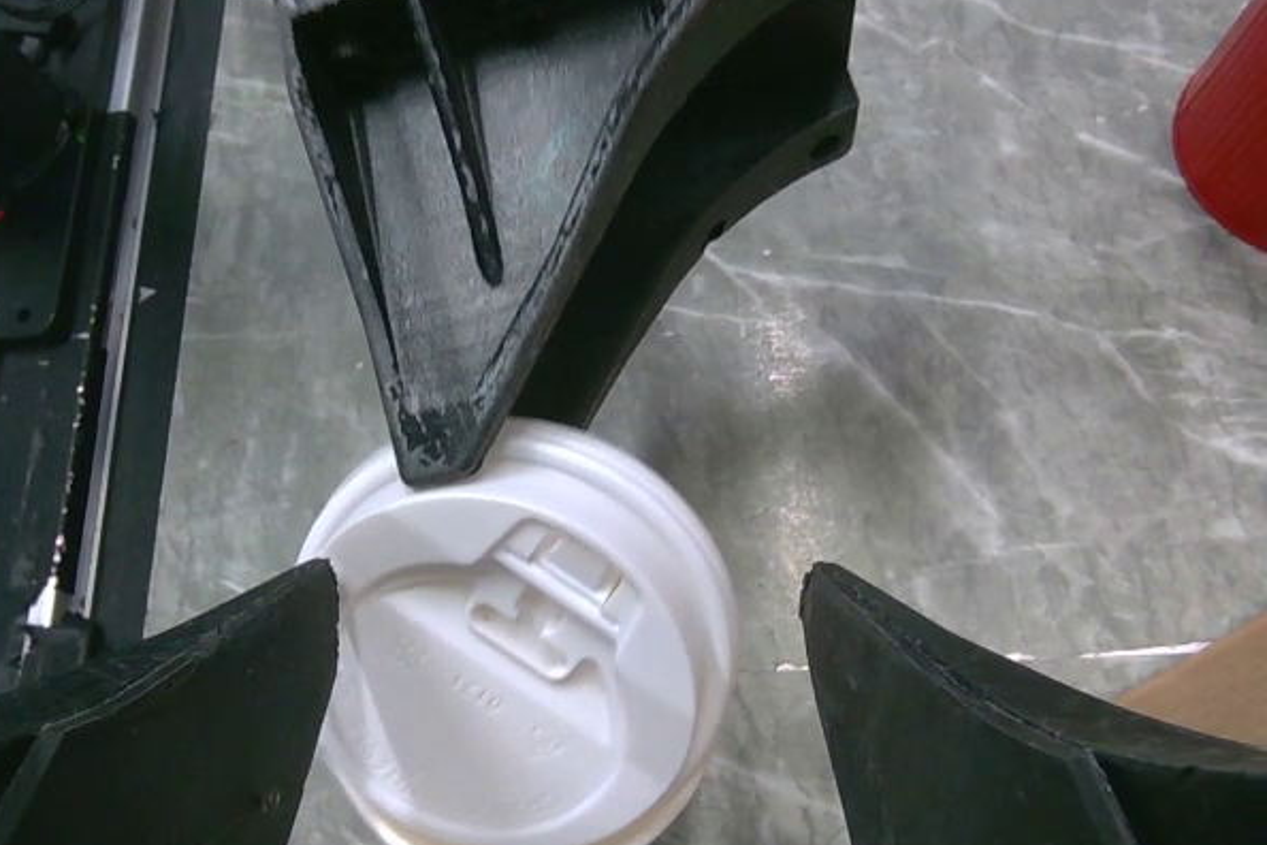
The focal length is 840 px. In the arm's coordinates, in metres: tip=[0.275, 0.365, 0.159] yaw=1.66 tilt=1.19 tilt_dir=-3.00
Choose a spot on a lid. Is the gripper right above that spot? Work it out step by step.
Lid: pixel (534, 639)
Going straight down, the gripper lands at: (570, 583)
Gap right in the image ≈ -0.007 m
Gap up in the image ≈ -0.008 m
Image right, in the arm's axes = (cos(yaw), sin(yaw)) = (cos(1.66), sin(1.66)) = (-0.089, 0.996)
Image up, in the arm's axes = (-sin(yaw), cos(yaw)) = (-0.996, -0.089)
Move = gap right × image right + gap up × image up = -0.007 × (-0.089, 0.996) + (-0.008) × (-0.996, -0.089) = (0.009, -0.006) m
Target = tip + move = (0.275, 0.365) + (0.009, -0.006) = (0.284, 0.359) m
Length of the move = √(0.009² + (-0.006)²) = 0.011 m
Lined up (within 0.02 m)? 0.011 < 0.02, so yes
